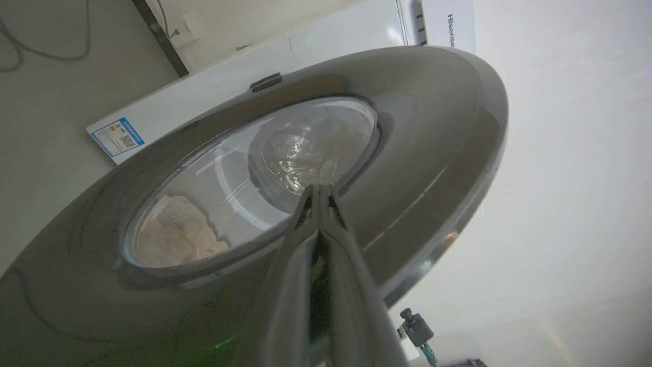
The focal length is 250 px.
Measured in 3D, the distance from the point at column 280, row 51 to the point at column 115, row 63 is 52.7 centimeters.
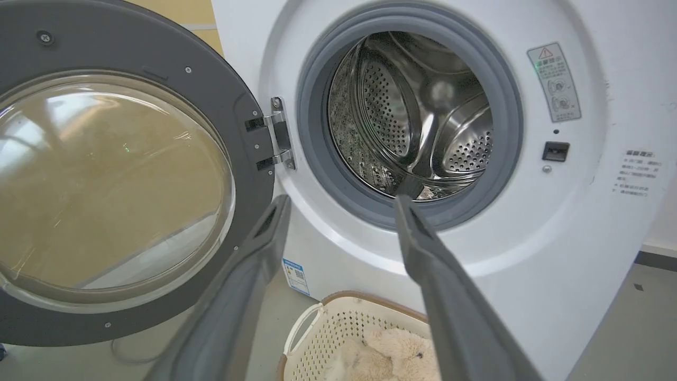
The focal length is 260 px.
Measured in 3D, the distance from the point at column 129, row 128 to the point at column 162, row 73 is 8.3 centimeters.
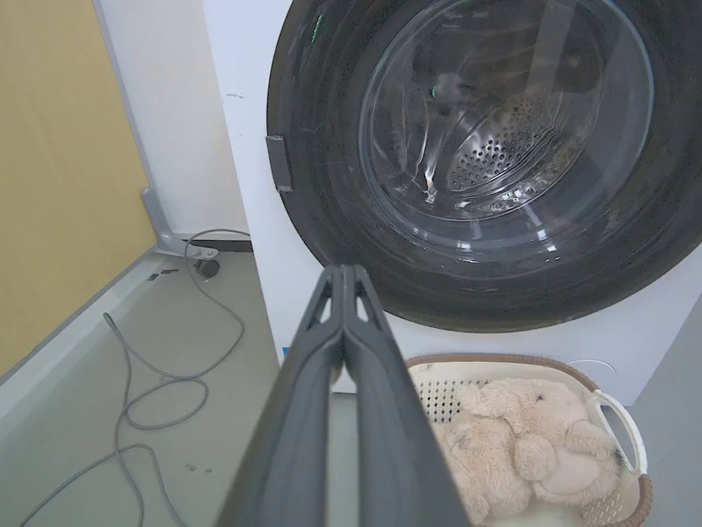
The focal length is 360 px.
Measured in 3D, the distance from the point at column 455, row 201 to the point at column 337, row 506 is 47.0 centimeters.
